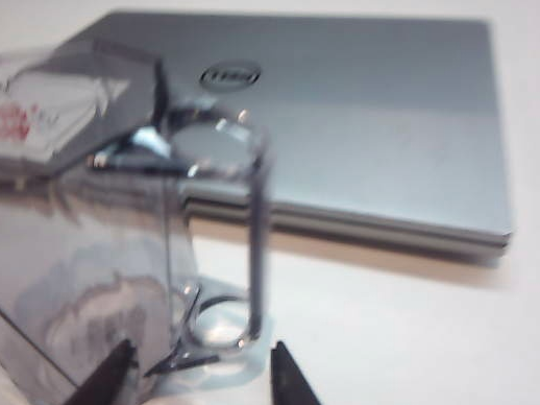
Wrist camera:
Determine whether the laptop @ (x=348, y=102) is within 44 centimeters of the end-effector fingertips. yes
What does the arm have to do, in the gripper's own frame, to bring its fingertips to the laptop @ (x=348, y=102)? 6.2 centimeters to the right; 2.6 centimeters down; 19.4 centimeters forward
